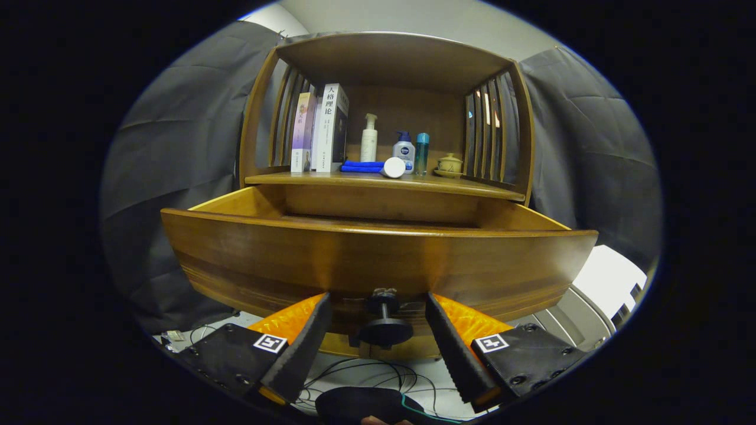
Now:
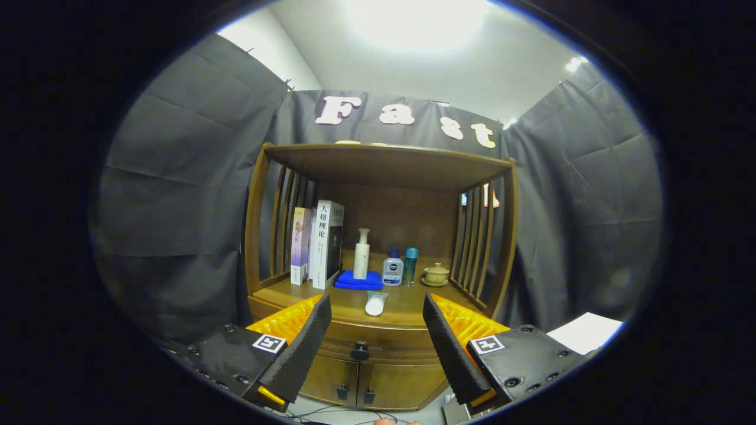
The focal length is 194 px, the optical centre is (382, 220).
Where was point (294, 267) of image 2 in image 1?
[295, 151]
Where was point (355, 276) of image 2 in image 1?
[363, 160]
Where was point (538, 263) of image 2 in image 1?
[545, 186]
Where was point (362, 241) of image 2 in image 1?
[370, 126]
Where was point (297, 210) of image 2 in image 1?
[302, 95]
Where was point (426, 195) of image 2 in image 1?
[432, 95]
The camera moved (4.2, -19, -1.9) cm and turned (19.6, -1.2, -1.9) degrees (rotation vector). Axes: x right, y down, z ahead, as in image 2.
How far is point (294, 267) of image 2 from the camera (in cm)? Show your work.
Match in image 1: (295, 151)
Lens distortion: too large to triangulate
Depth by eye ≈ 46.6 cm
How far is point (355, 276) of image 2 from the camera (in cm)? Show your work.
Match in image 1: (363, 160)
Lens distortion: too large to triangulate
Depth by eye ≈ 56.1 cm
